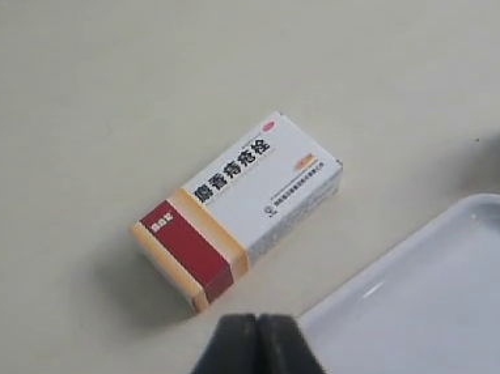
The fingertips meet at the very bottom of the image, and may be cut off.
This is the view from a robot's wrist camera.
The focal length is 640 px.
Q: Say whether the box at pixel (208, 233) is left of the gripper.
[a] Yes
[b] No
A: a
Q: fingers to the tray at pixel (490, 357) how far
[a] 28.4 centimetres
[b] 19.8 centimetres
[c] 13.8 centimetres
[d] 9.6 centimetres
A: a
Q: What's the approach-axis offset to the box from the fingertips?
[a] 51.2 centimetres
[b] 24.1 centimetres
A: b
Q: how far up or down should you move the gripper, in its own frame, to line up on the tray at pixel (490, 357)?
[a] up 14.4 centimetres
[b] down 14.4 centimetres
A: b
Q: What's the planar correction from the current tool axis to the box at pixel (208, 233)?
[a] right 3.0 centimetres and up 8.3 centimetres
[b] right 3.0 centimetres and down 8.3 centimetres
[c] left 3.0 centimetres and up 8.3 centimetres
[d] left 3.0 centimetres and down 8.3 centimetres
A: d
